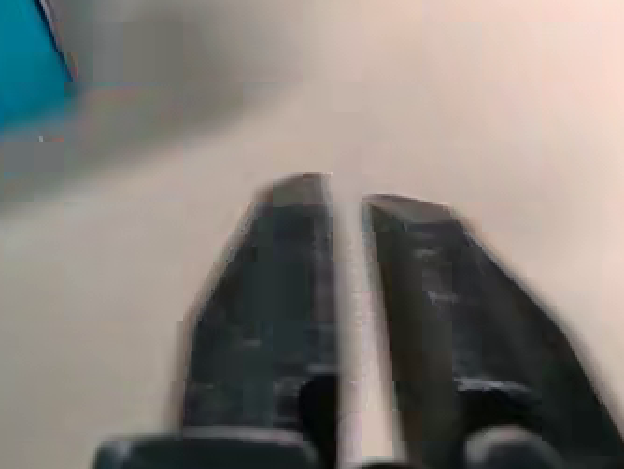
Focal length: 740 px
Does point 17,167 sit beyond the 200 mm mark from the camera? No.
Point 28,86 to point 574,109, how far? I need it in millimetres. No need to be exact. 121
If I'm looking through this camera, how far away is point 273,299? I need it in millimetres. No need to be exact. 75
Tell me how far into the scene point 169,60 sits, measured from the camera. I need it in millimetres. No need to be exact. 169
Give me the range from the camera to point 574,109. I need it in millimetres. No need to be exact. 168
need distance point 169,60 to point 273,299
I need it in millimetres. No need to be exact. 109
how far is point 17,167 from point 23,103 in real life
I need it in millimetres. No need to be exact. 14
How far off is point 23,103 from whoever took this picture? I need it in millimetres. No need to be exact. 156
